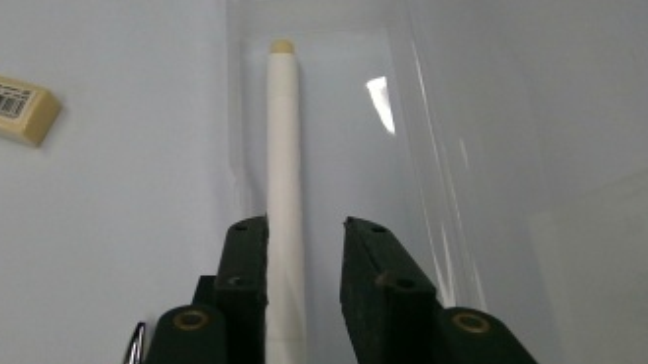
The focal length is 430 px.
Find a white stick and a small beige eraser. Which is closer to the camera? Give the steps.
White stick: at (285, 270), depth ≈ 14.5 cm
Small beige eraser: at (10, 107), depth ≈ 17.3 cm
Depths: 14.5 < 17.3
Closer to the camera: white stick
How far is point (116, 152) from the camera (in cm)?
17.7
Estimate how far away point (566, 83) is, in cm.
17.2
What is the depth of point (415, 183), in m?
0.16
